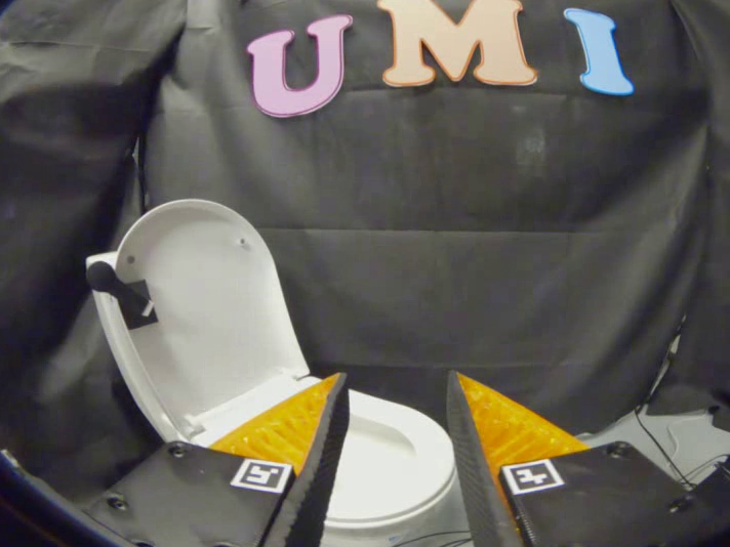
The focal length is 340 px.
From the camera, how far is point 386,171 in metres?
0.73

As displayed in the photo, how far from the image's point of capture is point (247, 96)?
0.74 meters

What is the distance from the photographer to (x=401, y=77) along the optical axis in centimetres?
61.3

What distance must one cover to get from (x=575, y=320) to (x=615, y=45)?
2.770 feet

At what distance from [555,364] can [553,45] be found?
0.92 meters

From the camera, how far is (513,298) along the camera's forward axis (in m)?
0.74

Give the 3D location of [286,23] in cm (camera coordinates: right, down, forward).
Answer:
(-24.5, -75.3, 63.4)

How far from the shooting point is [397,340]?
838 mm

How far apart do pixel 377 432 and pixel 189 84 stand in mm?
1112

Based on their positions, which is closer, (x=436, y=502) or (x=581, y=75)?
(x=436, y=502)

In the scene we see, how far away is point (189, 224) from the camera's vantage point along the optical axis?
0.50m

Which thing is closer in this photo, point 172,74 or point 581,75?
point 581,75

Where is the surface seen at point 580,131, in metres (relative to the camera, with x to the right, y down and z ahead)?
(0.478, -0.365, 0.576)

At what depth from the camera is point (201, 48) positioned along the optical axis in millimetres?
699

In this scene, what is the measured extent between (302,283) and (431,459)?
23.52 inches

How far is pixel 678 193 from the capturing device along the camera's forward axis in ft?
1.83

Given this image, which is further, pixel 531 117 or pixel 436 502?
pixel 531 117
